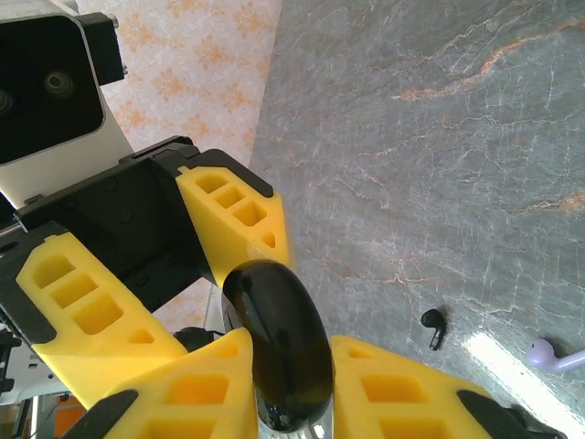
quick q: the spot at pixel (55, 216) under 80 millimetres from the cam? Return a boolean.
False

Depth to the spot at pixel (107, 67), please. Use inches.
Estimated at 5.2 inches.

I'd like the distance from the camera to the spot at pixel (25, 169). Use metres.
Approximately 0.131 metres.

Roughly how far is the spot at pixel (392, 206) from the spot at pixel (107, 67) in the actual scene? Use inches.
10.1 inches or so.

